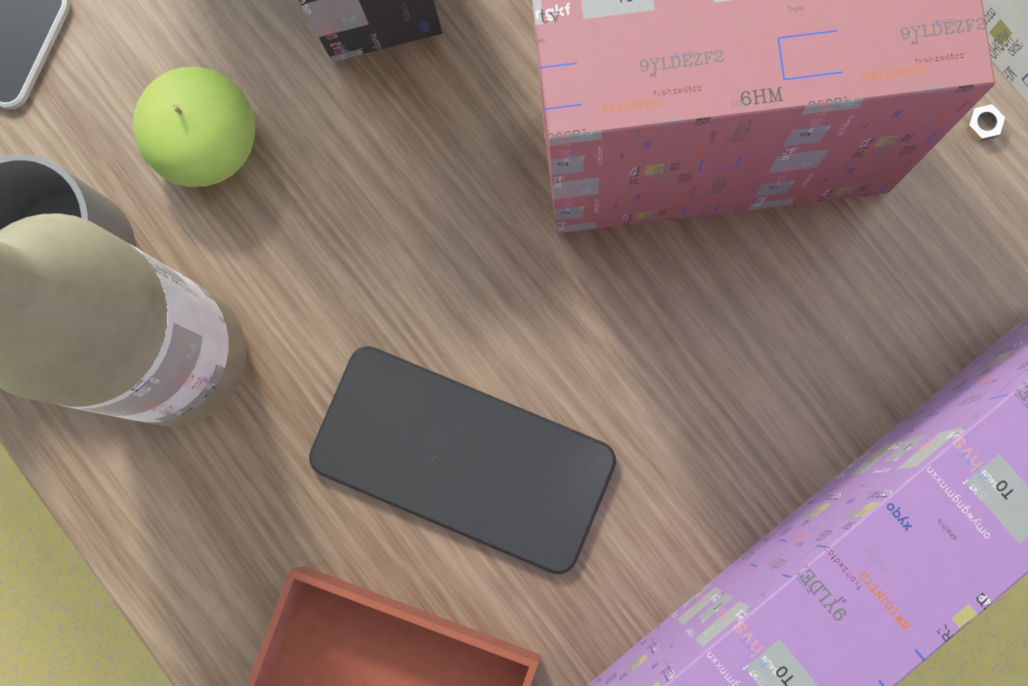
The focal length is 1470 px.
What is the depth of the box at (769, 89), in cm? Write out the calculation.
True span ≈ 17.5 cm
Edges: (543, 116), (991, 64)
Span in pixels = √((991 − 543)² + (116 − 64)²) = 451 px
Distance = focal length × true span / span in pixels = 1470 × 17.5 / 451 = 57.0 cm
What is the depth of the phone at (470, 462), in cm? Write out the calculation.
True span ≈ 14.8 cm
Edges: (330, 404), (595, 515)
Span in pixels = √((595 − 330)² + (515 − 404)²) = 287 px
Distance = focal length × true span / span in pixels = 1470 × 14.8 / 287 = 75.8 cm
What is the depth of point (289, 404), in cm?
77.2
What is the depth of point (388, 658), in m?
0.752
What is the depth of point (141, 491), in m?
0.770
